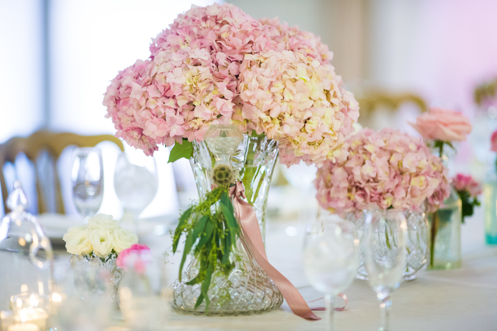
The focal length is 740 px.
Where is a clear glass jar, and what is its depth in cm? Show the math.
Pixel: (245, 269)
Edge pixels: (227, 313), (236, 127)
Apparent size = √((236 - 227)² + (313 - 127)²) = 186 px
Physical size ≈ 25.1 cm
Distance = focal length · physical size / apparent size = 740 · 25.1 / 186 = 99.9 cm
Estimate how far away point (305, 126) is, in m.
0.998
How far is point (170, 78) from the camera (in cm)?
97.8
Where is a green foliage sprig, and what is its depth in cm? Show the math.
Pixel: (208, 237)
Edge pixels: (195, 308), (216, 188)
Apparent size = √((216 - 195)² + (308 - 188)²) = 122 px
Physical size ≈ 15.3 cm
Distance = focal length · physical size / apparent size = 740 · 15.3 / 122 = 92.8 cm
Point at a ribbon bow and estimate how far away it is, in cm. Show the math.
Pixel: (262, 257)
Edge pixels: (229, 189), (313, 319)
Apparent size = √((313 - 229)² + (319 - 189)²) = 155 px
Physical size ≈ 20.8 cm
Distance = focal length · physical size / apparent size = 740 · 20.8 / 155 = 99.3 cm
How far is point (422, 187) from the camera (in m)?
1.156
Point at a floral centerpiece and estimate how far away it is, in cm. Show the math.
Pixel: (242, 97)
Edge pixels: (213, 311), (242, 13)
Apparent size = √((242 - 213)² + (311 - 13)²) = 299 px
Physical size ≈ 40.3 cm
Distance = focal length · physical size / apparent size = 740 · 40.3 / 299 = 99.7 cm
